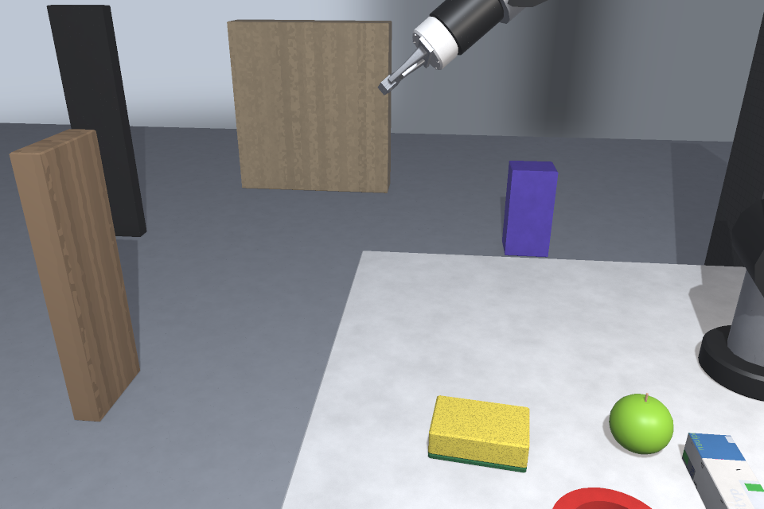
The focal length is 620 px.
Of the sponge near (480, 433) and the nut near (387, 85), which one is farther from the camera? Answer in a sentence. The nut is deeper.
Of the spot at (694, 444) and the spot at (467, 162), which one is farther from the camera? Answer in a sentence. The spot at (467, 162) is deeper.
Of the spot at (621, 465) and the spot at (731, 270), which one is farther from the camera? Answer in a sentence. The spot at (731, 270) is deeper.
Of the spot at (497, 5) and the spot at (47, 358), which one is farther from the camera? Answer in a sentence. The spot at (47, 358) is deeper.
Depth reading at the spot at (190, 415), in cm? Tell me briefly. Maybe 185 centimetres.
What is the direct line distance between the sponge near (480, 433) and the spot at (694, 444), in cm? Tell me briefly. Somewhere around 22 centimetres.
